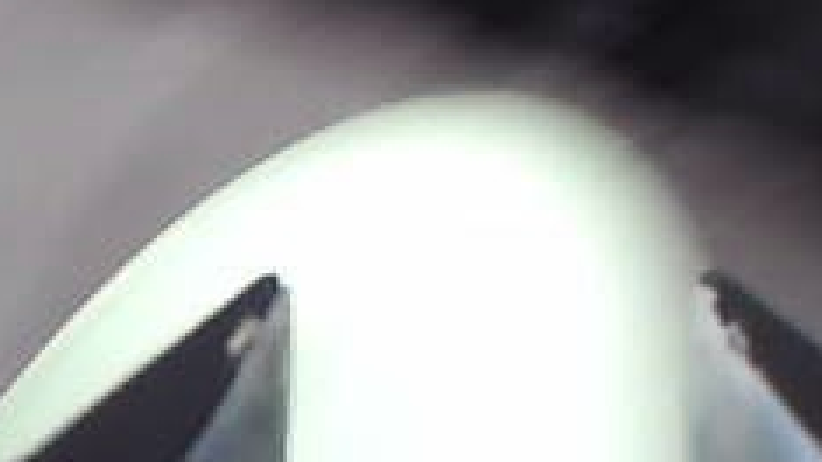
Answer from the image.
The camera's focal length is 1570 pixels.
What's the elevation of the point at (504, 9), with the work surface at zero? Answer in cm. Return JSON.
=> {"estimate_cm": 1.7}
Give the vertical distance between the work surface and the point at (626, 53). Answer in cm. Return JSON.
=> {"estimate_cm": 2.1}
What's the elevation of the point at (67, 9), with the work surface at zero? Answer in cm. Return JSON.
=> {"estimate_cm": 0.0}
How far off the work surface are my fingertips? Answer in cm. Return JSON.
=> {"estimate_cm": 26.9}
